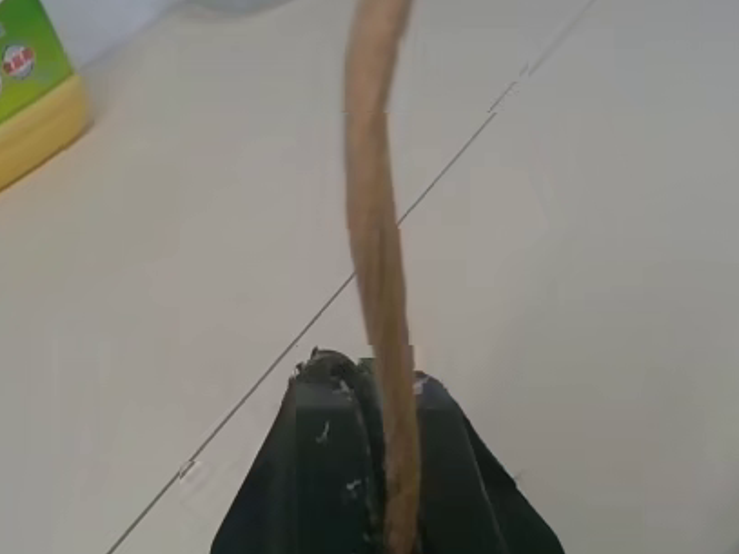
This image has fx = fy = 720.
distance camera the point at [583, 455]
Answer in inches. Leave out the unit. 8.6
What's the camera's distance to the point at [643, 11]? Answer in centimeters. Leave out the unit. 43.5
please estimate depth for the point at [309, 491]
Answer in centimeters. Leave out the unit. 6.4
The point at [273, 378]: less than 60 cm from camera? yep
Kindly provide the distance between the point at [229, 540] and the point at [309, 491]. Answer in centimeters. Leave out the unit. 0.9
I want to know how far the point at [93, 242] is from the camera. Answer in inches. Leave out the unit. 15.2
